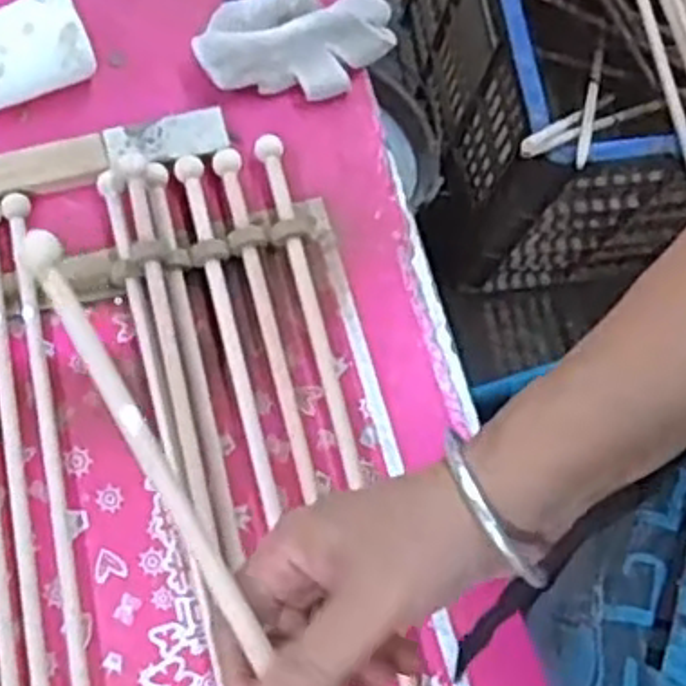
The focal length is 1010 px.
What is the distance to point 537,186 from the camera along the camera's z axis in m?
1.08

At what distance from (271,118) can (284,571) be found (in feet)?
1.26

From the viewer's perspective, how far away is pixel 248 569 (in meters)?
0.39

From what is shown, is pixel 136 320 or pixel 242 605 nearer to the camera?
pixel 242 605

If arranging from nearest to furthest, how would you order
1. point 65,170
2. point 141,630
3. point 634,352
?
point 634,352, point 141,630, point 65,170

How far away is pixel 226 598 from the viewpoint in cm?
38.5

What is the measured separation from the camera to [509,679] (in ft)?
1.96

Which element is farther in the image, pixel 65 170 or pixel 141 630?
pixel 65 170

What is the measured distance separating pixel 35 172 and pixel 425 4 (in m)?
0.80

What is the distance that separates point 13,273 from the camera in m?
0.64

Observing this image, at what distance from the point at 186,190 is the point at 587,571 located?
1.191 feet

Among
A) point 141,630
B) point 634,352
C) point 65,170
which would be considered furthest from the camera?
point 65,170

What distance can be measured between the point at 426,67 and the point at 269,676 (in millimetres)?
1078

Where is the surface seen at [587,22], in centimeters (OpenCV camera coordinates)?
(30.0, -39.9, 131.2)

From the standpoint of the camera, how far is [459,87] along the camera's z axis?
48.30 inches

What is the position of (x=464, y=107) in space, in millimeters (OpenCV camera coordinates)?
(141, -278, 1222)

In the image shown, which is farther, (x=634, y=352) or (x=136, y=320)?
(x=136, y=320)

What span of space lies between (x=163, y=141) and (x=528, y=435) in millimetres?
385

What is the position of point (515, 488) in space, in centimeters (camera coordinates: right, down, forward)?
(5.9, 5.0, 35.9)

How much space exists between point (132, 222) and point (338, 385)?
16.6cm

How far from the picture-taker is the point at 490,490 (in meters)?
0.36

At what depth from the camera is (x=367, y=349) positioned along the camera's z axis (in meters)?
0.65

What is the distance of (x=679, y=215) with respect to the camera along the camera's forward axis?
1166 millimetres
